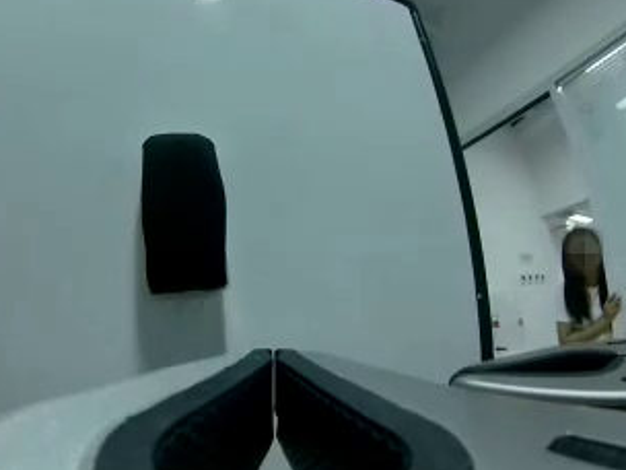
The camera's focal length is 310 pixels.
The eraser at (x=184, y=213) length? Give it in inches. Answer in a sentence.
From one end to the other, the eraser at (x=184, y=213) is roughly 4.3 inches.
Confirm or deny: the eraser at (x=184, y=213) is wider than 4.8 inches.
no
